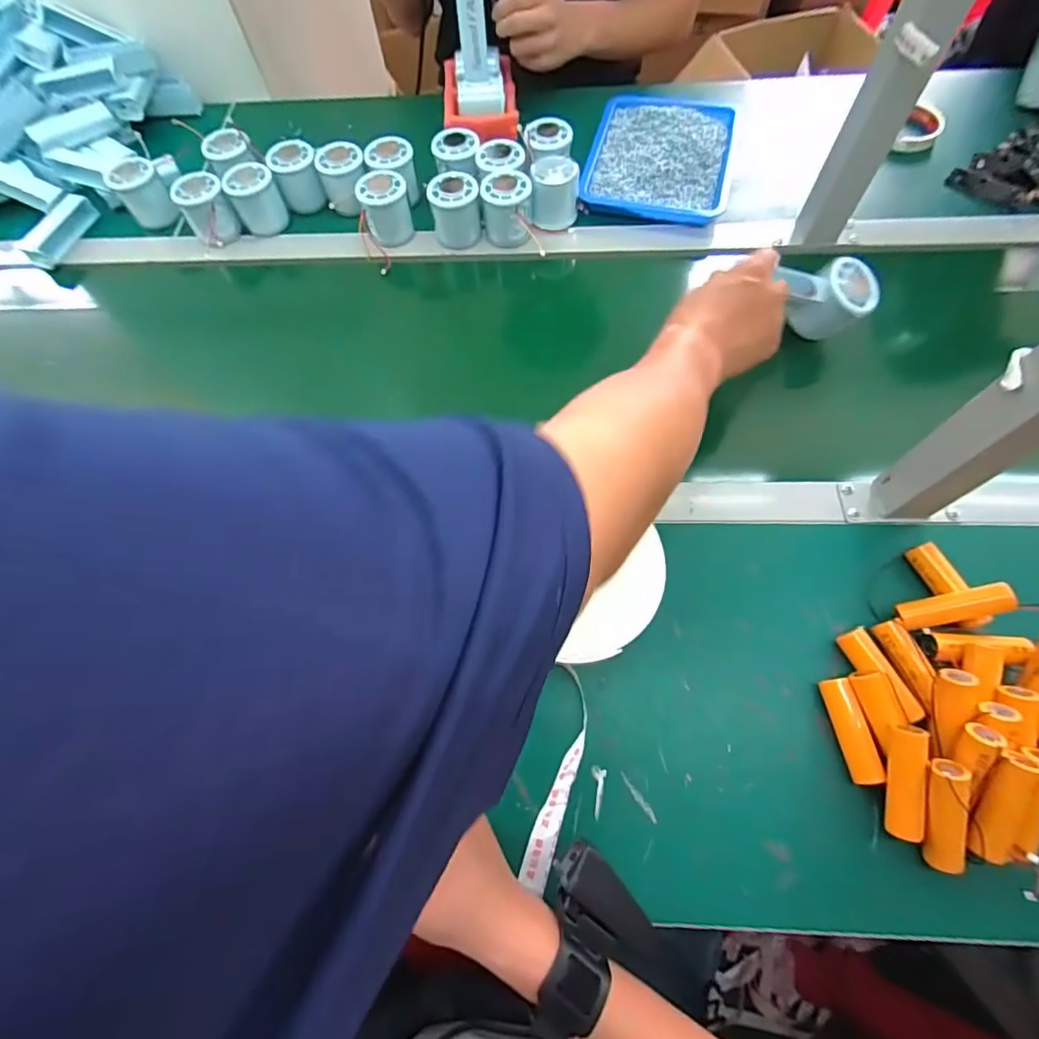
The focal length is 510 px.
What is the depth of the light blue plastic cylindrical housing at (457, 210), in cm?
60.0
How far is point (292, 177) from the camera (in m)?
0.617
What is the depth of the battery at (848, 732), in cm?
37.8
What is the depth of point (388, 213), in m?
0.575
